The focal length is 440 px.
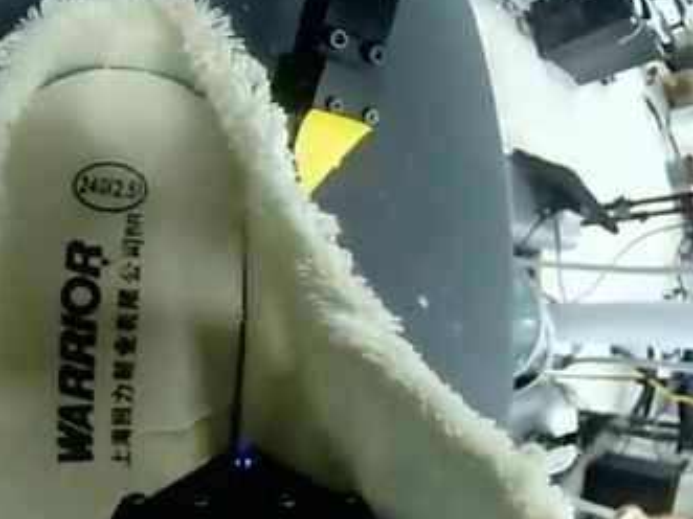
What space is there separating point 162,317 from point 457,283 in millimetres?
124

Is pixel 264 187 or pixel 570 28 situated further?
pixel 570 28

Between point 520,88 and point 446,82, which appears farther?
point 520,88

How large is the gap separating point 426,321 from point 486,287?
0.041 metres

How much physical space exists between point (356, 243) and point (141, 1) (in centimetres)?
10.3

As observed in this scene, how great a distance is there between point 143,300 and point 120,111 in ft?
0.149

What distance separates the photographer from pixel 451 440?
0.065 meters

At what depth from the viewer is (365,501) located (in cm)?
8.0

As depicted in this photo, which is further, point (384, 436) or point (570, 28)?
point (570, 28)

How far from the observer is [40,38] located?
0.209ft

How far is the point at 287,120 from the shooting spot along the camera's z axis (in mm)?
110

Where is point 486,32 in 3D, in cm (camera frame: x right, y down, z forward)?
(59.6, -88.3, 152.8)

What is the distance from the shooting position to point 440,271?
0.577ft

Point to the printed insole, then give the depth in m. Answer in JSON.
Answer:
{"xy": [82, 348], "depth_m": 0.083}

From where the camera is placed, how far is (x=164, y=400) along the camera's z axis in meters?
0.092

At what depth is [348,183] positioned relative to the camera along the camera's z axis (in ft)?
0.508

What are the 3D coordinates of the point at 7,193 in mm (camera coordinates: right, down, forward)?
(-72, -16, 75)

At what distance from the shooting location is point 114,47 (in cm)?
8.3
